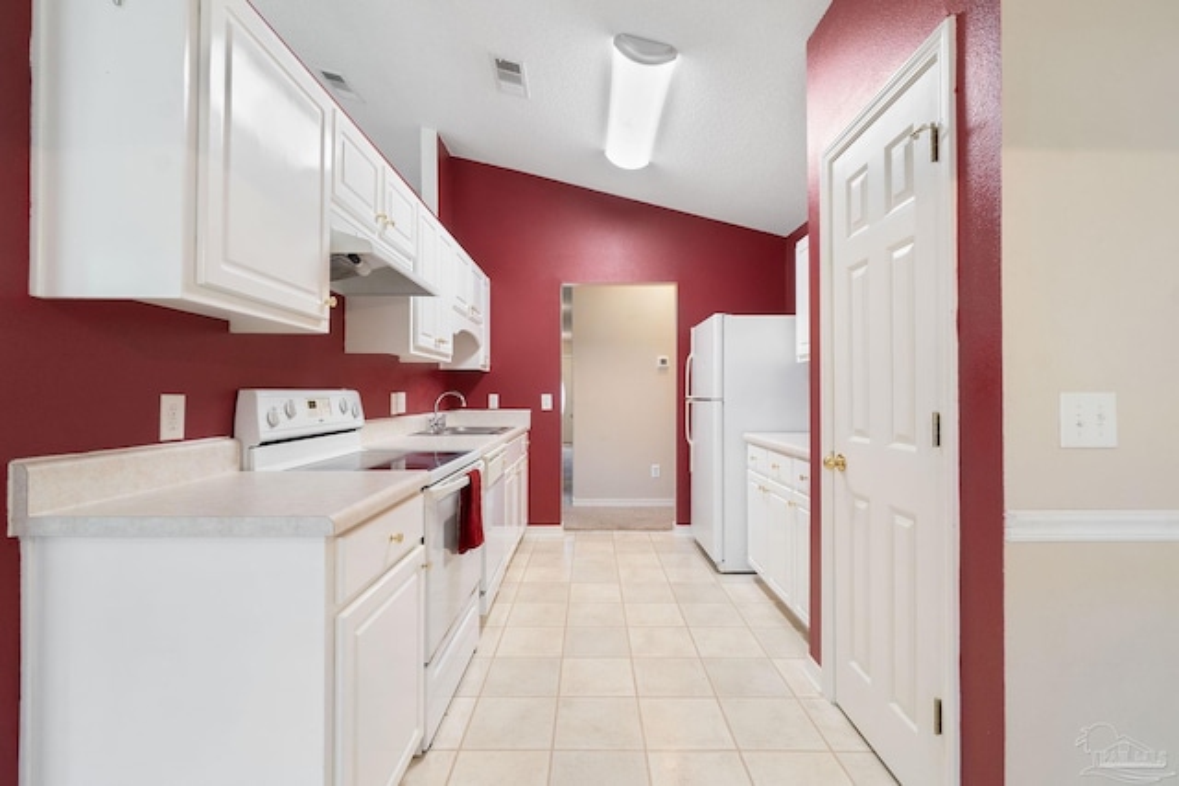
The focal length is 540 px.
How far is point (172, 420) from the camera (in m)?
1.502
